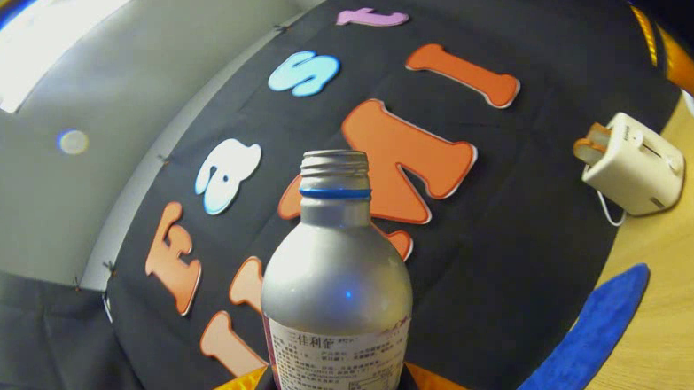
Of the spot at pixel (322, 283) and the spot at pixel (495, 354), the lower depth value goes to the spot at pixel (322, 283).
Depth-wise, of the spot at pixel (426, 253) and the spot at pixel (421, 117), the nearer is the spot at pixel (426, 253).
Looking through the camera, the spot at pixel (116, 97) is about 920mm away.
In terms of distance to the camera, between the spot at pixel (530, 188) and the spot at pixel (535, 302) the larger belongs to the spot at pixel (530, 188).
